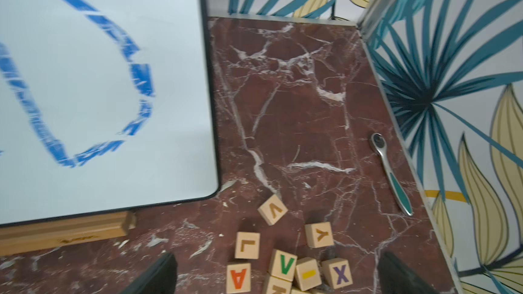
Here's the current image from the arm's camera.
From the fingertips, how far forward (along the gripper axis) is the wooden stand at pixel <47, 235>? Use a full sentence.
=> Along where the gripper points, the separation between its tips and the wooden stand is 8.5 cm.
Distance, please: fingertips to the cube at pixel <306, 275>. Use a full sentence.
=> The cube at pixel <306, 275> lies roughly 21.6 cm from the fingertips.
Sideways adjustment for the wooden stand? Use a full sentence.
=> Measured left/right from the fingertips, the wooden stand sits 23.8 cm left.
